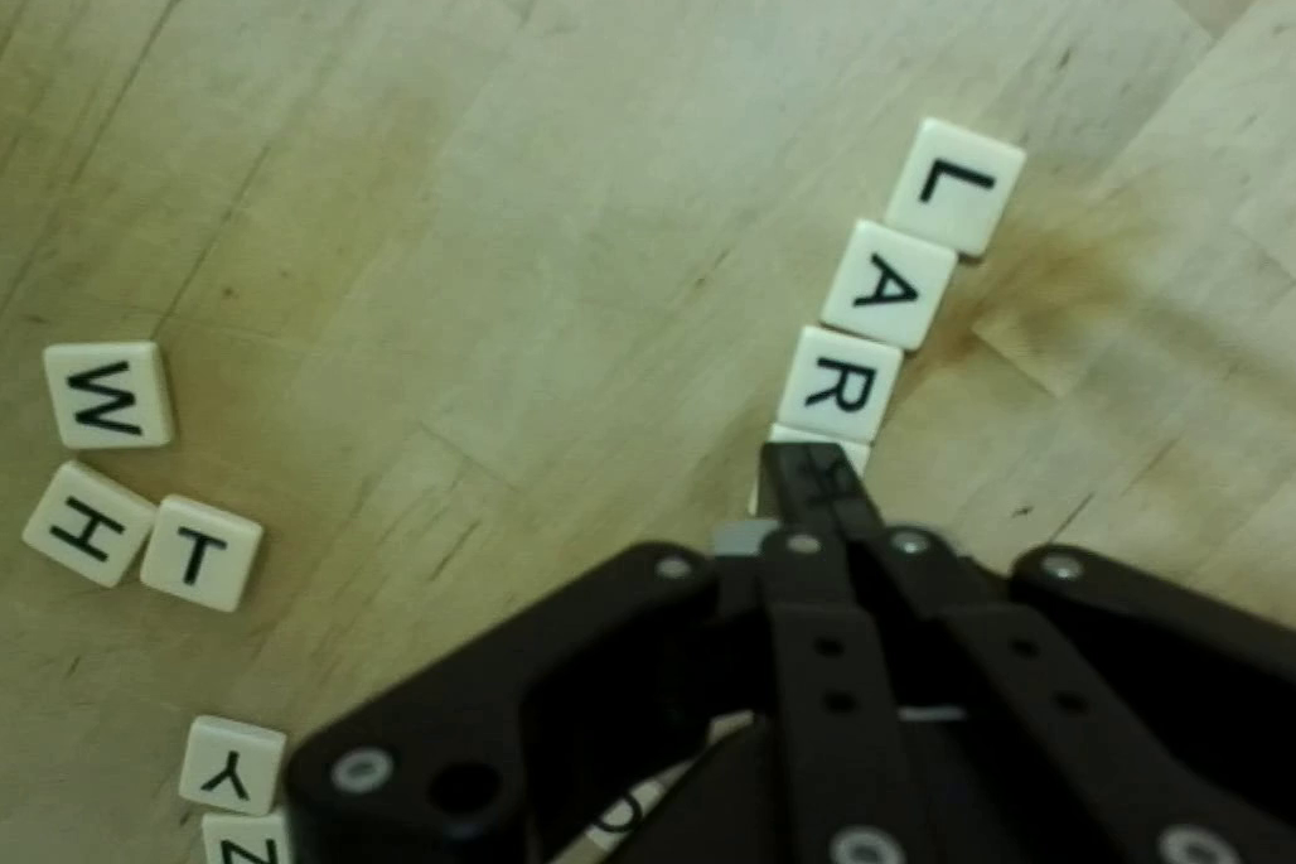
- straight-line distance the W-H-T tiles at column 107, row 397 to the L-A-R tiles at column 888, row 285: 139mm
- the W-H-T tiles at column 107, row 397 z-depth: 164mm
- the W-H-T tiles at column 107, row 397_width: 20mm
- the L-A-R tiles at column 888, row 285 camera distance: 161mm
